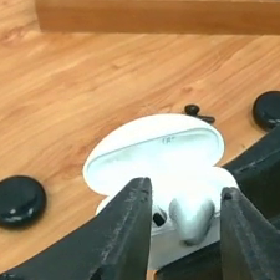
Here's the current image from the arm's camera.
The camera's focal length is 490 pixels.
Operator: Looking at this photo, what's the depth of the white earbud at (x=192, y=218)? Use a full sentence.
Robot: In camera coordinates, the white earbud at (x=192, y=218) has a depth of 15.1 centimeters.
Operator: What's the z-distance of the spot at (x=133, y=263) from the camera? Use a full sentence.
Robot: The depth of the spot at (x=133, y=263) is 10.9 centimeters.
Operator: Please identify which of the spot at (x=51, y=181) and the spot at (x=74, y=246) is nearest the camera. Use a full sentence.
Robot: Comparing the spot at (x=51, y=181) with the spot at (x=74, y=246), the nearer to the camera is the spot at (x=74, y=246).
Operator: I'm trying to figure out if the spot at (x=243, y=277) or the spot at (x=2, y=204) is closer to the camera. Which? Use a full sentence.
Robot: Between the spot at (x=243, y=277) and the spot at (x=2, y=204), the one that comes first in depth is the spot at (x=243, y=277).
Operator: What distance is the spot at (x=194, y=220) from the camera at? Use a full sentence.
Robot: The estimated depth of the spot at (x=194, y=220) from the camera is 15.1 centimeters.
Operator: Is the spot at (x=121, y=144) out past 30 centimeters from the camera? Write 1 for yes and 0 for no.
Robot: 0
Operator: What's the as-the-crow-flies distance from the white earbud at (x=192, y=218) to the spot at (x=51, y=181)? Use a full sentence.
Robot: From the white earbud at (x=192, y=218) to the spot at (x=51, y=181) it is 31.0 centimeters.
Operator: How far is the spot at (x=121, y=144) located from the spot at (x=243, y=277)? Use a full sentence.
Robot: A string stretched from the spot at (x=121, y=144) to the spot at (x=243, y=277) would measure 8.0 centimeters.
